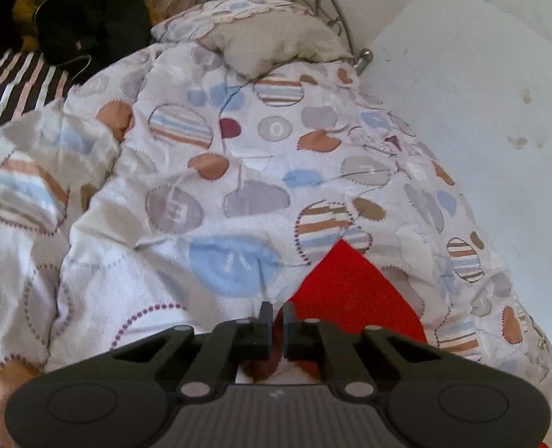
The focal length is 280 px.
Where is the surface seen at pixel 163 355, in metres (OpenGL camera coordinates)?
(-0.033, -0.038, -0.071)

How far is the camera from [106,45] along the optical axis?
363 mm

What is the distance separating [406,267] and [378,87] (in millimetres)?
1404

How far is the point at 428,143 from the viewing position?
115.1 centimetres

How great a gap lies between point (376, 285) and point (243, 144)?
0.241 meters

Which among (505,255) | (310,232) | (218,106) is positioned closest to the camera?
(310,232)

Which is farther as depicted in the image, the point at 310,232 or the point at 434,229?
the point at 434,229

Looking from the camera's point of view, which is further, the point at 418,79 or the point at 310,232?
the point at 418,79

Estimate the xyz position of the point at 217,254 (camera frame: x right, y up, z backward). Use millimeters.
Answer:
(-41, -21, -191)

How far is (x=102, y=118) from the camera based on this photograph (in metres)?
0.251

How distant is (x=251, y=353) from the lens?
0.302 ft

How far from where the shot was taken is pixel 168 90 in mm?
323

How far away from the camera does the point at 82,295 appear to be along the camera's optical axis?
0.420 ft

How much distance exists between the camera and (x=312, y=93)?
1.369ft

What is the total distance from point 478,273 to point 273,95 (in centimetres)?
41.4

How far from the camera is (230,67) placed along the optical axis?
39.5 cm

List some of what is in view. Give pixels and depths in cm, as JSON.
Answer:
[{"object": "patterned duvet", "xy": [237, 168], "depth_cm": 30.4}, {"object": "pillow", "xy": [274, 41], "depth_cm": 40.9}]

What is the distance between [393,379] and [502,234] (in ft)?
4.214
